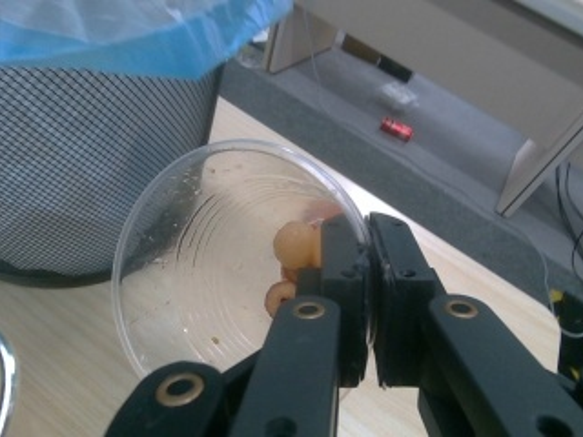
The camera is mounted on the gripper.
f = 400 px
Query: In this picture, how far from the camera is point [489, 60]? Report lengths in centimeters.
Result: about 124.5 centimeters
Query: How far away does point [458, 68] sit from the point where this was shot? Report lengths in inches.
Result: about 51.8 inches
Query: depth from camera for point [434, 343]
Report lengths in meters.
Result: about 0.064 meters
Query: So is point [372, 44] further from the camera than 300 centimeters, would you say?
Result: no
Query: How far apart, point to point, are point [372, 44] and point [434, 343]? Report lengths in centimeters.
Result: about 156.1 centimeters
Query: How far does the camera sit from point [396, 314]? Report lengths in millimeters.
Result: about 75 millimeters
